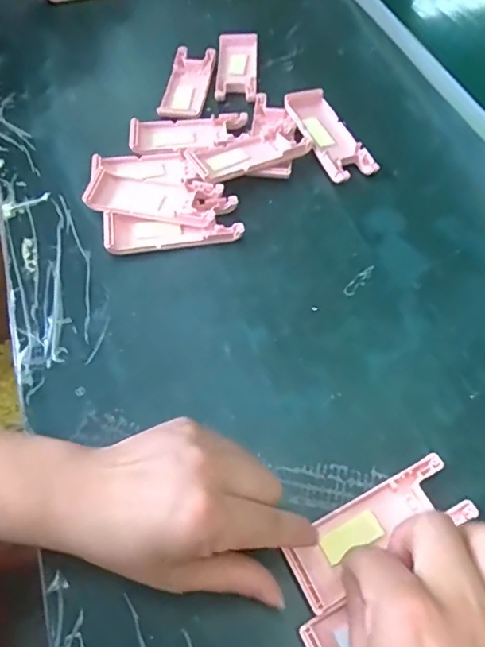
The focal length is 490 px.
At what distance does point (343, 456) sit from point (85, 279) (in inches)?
8.77

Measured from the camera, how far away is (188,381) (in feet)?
1.067

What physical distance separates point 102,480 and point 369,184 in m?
0.317

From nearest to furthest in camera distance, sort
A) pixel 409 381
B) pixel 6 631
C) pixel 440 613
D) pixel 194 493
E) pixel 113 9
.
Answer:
pixel 440 613 → pixel 194 493 → pixel 409 381 → pixel 113 9 → pixel 6 631

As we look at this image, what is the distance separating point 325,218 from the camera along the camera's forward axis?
39.7 centimetres

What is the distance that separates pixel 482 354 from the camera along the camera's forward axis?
1.089ft

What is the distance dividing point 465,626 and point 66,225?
14.26 inches

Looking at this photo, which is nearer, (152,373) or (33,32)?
(152,373)

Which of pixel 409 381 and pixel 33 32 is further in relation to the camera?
pixel 33 32

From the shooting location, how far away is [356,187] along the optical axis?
41.3cm

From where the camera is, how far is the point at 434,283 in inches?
14.34

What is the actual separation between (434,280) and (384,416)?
0.118m

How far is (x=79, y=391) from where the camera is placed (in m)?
0.317

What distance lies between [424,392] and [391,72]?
1.084ft

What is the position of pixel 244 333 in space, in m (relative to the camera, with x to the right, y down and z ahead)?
(0.001, 0.007, 0.346)

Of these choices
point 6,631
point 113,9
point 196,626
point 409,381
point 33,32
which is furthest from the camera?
point 6,631

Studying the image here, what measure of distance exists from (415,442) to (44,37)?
538 mm

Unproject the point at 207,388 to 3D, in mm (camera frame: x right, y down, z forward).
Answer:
(-23, 43, 323)

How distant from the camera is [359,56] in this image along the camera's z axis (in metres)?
0.499

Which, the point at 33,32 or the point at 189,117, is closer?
the point at 189,117

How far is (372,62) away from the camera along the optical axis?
49.1 centimetres

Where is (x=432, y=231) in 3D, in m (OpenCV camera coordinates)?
(0.150, -0.073, 0.388)

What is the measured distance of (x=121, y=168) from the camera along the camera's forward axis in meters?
0.420
